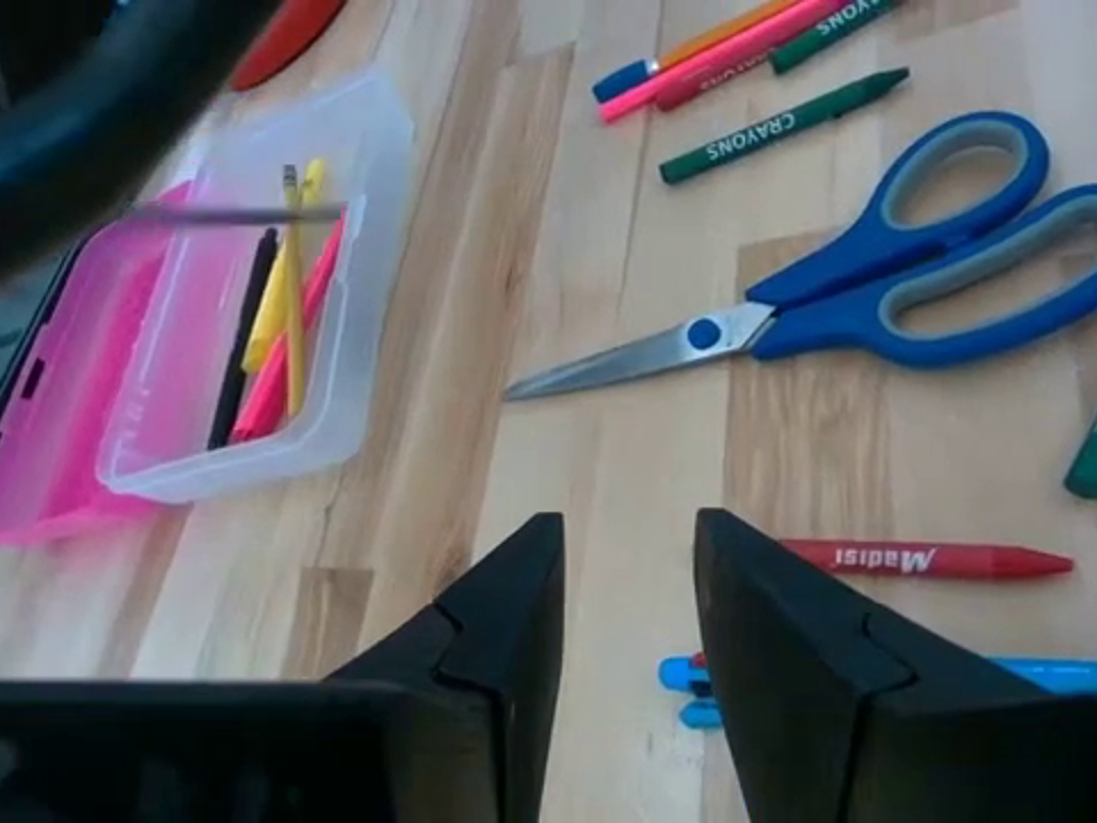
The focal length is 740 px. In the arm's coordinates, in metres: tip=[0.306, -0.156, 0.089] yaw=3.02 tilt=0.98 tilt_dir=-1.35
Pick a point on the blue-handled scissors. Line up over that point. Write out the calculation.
Blue-handled scissors: pixel (892, 266)
Going straight down, the gripper lands at: (786, 680)
Offset right in the image: about 0.050 m
Offset up in the image: about 0.107 m
Image right, in the arm's axes = (cos(yaw), sin(yaw)) = (cos(3.02), sin(3.02)) = (-0.993, 0.121)
Image up, in the arm's axes = (-sin(yaw), cos(yaw)) = (-0.121, -0.993)
Move = offset right * image right + offset up * image up = 0.050 * (-0.993, 0.121) + 0.107 * (-0.121, -0.993) = (-0.063, -0.100) m
Target = tip + move = (0.306, -0.156) + (-0.063, -0.100) = (0.243, -0.256) m
Length of the move = sqrt((-0.063)^2 + (-0.100)^2) = 0.118 m
Lined up already (within 0.02 m)? 0.118 >= 0.02, so no
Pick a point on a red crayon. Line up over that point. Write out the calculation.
Red crayon: pixel (883, 558)
Going straight down, the gripper lands at: (786, 680)
Offset right in the image: about 0.029 m
Offset up in the image: about 0.025 m
Image right, in the arm's axes = (cos(yaw), sin(yaw)) = (cos(3.02), sin(3.02)) = (-0.993, 0.121)
Image up, in the arm's axes = (-sin(yaw), cos(yaw)) = (-0.121, -0.993)
Move = offset right * image right + offset up * image up = 0.029 * (-0.993, 0.121) + 0.025 * (-0.121, -0.993) = (-0.032, -0.021) m
Target = tip + move = (0.306, -0.156) + (-0.032, -0.021) = (0.274, -0.177) m
Length of the move = sqrt((-0.032)^2 + (-0.021)^2) = 0.038 m
Lined up already (within 0.02 m)? 0.038 >= 0.02, so no
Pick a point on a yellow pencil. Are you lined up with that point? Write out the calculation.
Yellow pencil: pixel (289, 174)
Going straight down, the gripper lands at: (786, 680)
Offset right in the image: about -0.227 m
Offset up in the image: about 0.292 m
Image right, in the arm's axes = (cos(yaw), sin(yaw)) = (cos(3.02), sin(3.02)) = (-0.993, 0.121)
Image up, in the arm's axes = (-sin(yaw), cos(yaw)) = (-0.121, -0.993)
Move = offset right * image right + offset up * image up = -0.227 * (-0.993, 0.121) + 0.292 * (-0.121, -0.993) = (0.190, -0.317) m
Target = tip + move = (0.306, -0.156) + (0.190, -0.317) = (0.496, -0.473) m
Length of the move = sqrt(0.190^2 + (-0.317)^2) = 0.370 m
Lined up (within 0.02 m)? 0.370 >= 0.02, so no
